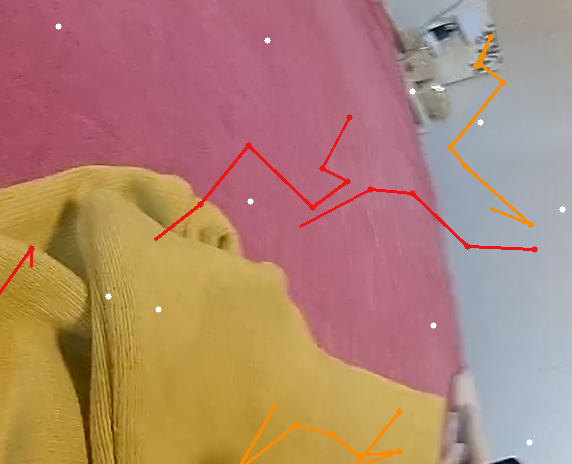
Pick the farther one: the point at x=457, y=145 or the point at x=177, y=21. The point at x=457, y=145
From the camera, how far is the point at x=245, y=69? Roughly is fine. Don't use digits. Three hundred ninety-three millimetres
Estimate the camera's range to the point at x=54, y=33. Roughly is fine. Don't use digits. Two hundred four millimetres
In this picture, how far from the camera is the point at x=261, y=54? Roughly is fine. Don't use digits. Four hundred thirty-nine millimetres
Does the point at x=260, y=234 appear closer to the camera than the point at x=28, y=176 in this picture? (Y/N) N
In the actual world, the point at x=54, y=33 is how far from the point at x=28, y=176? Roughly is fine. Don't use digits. Seventy-nine millimetres
